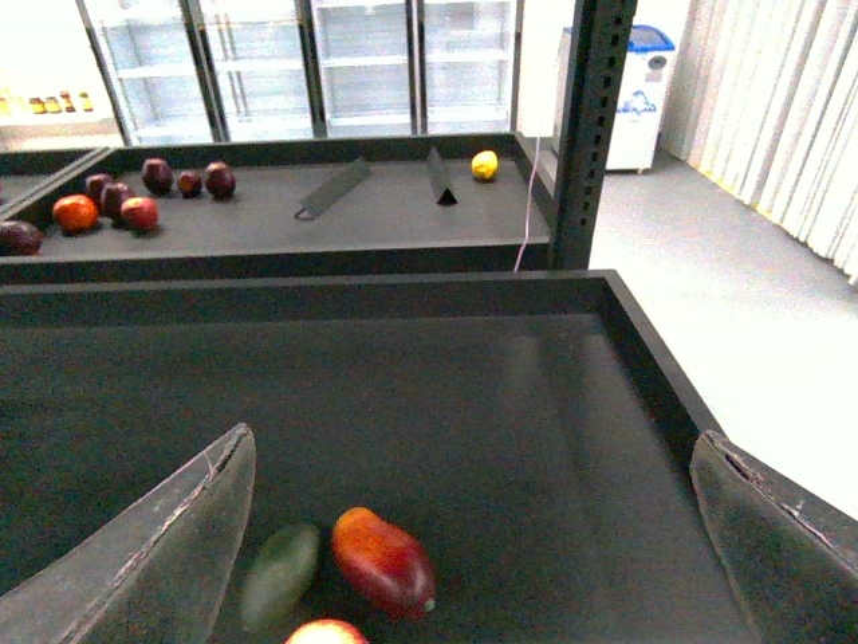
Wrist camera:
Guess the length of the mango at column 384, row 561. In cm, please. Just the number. 11.6
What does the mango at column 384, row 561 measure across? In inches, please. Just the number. 2.5
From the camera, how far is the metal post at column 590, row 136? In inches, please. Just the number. 29.3
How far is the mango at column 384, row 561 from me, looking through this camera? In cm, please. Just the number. 46.0
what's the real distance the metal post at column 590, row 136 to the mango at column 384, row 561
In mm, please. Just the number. 610
